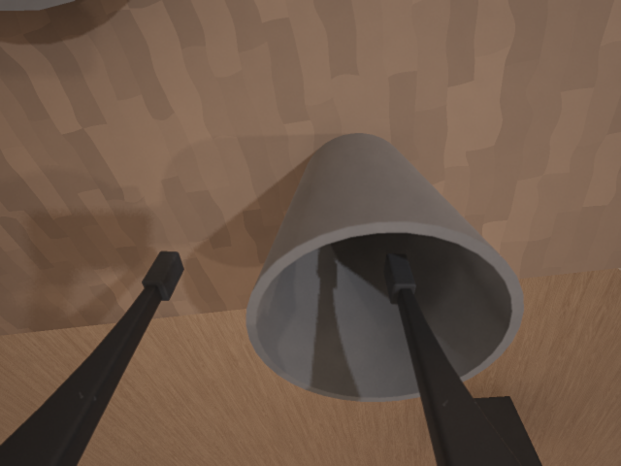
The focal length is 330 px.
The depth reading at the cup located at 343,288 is 6 inches.
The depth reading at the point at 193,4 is 5 inches.
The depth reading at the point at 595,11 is 5 inches.
